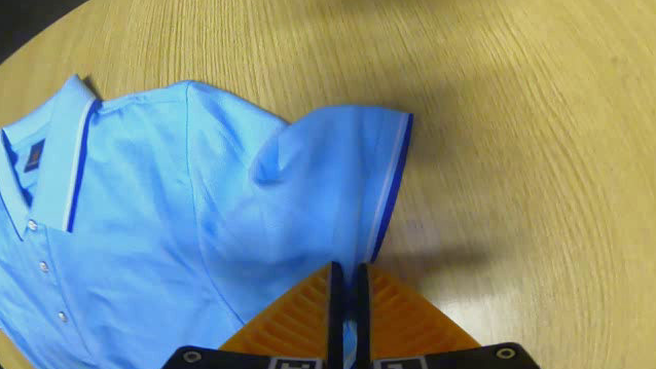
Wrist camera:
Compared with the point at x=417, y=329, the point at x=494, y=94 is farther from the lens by 46 mm.
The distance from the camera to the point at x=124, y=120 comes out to 171 mm.
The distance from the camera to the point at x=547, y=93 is 139 mm.
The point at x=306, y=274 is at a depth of 147 mm.
